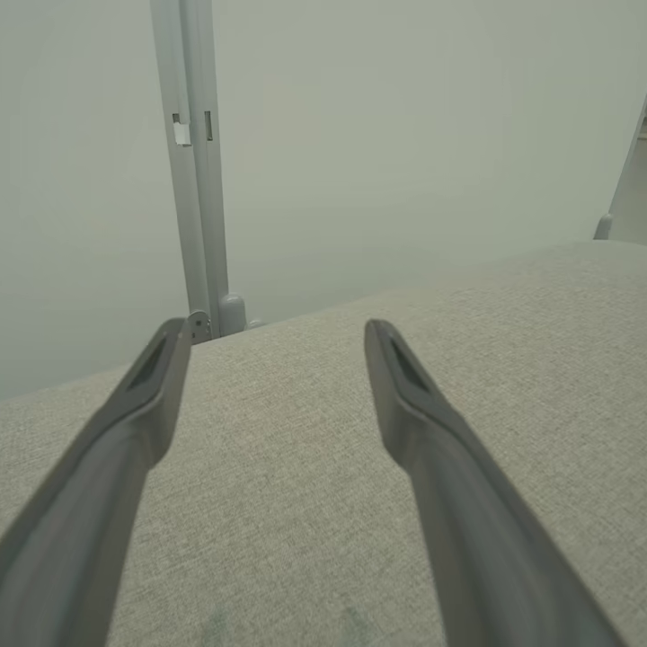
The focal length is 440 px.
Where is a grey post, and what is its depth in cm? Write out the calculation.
Location: (192, 162)
Opposite edges: (170, 172), (221, 166)
Apparent span = √((221 − 170)² + (172 − 166)²) = 51 px
Physical span ≈ 6.9 cm
Depth = focal length × physical span ÷ apparent span = 440 × 6.9 ÷ 51 = 59.5 cm
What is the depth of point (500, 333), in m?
0.323
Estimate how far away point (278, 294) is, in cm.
70.8
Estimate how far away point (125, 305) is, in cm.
58.6
